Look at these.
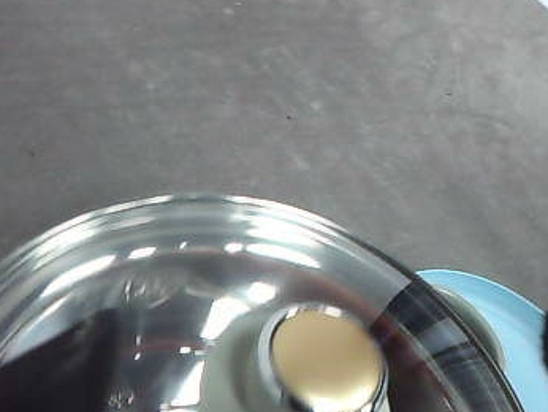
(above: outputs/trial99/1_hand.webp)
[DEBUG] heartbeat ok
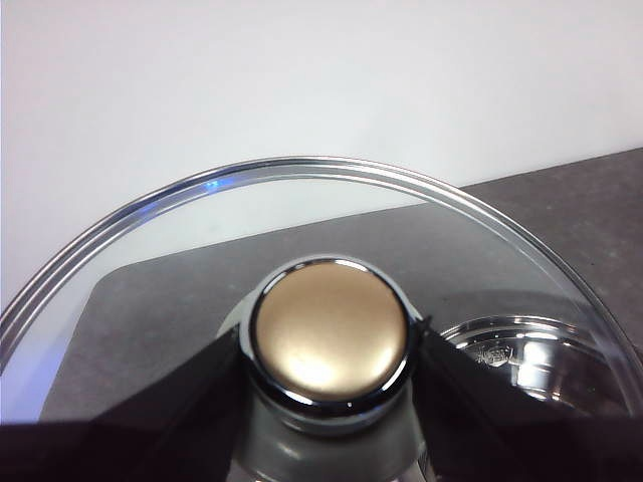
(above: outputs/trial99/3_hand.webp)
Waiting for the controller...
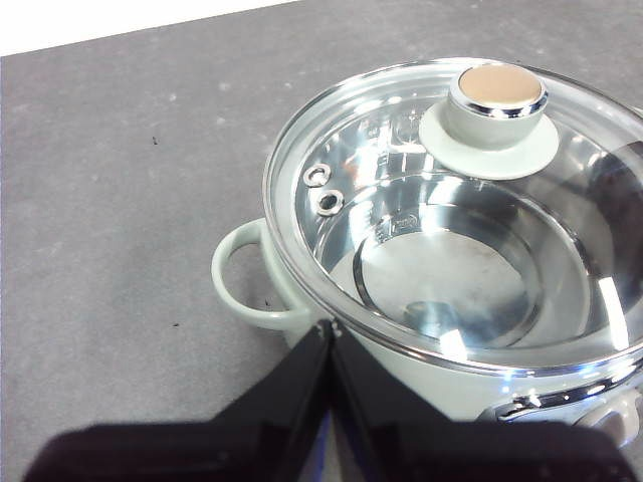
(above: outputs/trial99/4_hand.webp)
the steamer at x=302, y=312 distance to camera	23.0 cm
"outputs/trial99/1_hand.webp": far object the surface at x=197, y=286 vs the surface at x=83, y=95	the surface at x=83, y=95
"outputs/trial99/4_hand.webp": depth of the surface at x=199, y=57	62.6 cm
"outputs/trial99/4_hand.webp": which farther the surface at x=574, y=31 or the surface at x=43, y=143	the surface at x=574, y=31
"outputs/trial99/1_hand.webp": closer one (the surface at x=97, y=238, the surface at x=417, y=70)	the surface at x=97, y=238
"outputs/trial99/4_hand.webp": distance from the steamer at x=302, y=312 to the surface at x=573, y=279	20.9 cm
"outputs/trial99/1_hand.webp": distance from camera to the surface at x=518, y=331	56.2 cm
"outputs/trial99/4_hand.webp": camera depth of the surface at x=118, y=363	34.7 cm
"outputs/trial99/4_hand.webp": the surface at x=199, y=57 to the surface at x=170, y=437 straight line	65.3 cm
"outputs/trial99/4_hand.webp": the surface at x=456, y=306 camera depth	34.6 cm
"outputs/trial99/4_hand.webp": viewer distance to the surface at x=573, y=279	32.5 cm
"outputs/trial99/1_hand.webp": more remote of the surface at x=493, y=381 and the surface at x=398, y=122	the surface at x=398, y=122
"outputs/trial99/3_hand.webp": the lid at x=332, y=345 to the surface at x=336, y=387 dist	0.9 cm
